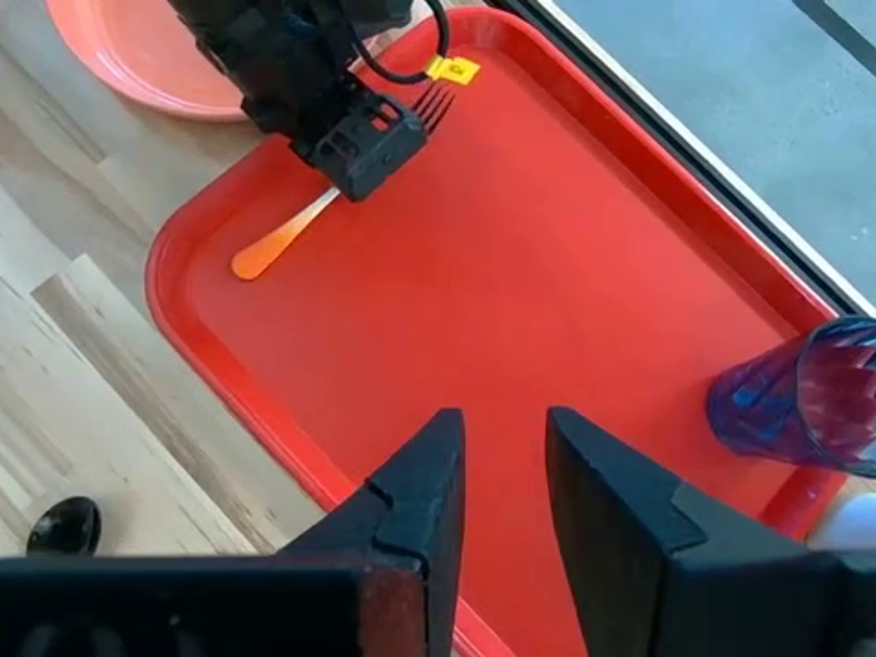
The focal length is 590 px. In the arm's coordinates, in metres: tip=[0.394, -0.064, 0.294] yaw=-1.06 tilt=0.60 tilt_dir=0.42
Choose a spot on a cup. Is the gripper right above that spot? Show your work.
Cup: pixel (827, 406)
Going straight down, the gripper lands at: (442, 464)
Error right in the picture ≈ 0.250 m
Error up in the picture ≈ 0.037 m
Picture right, in the arm's axes = (cos(yaw), sin(yaw)) = (cos(-1.06), sin(-1.06)) = (0.489, -0.872)
Picture up, in the arm's axes = (-sin(yaw), cos(yaw)) = (0.872, 0.489)
Move = error right × picture right + error up × picture up = 0.250 × (0.489, -0.872) + 0.037 × (0.872, 0.489) = (0.155, -0.200) m
New position = tip + move = (0.394, -0.064) + (0.155, -0.200) = (0.549, -0.264) m
Distance to move = √(0.155² + (-0.200)²) = 0.253 m
Lined up (within 0.02 m)? 0.253 ≥ 0.02, so no
